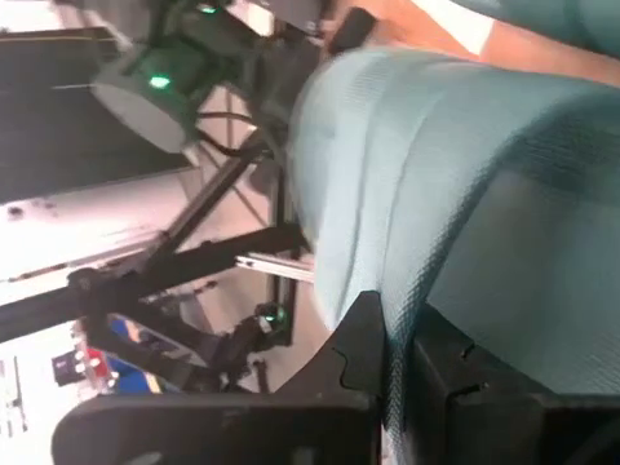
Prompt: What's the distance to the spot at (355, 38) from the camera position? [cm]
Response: 36.2 cm

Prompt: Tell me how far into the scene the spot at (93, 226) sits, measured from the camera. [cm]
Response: 380.9 cm

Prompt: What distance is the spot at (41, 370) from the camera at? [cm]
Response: 423.9 cm

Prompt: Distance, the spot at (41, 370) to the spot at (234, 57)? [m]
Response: 4.860 m

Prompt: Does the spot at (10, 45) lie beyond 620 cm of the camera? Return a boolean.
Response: false

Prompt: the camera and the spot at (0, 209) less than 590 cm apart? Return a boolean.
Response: true

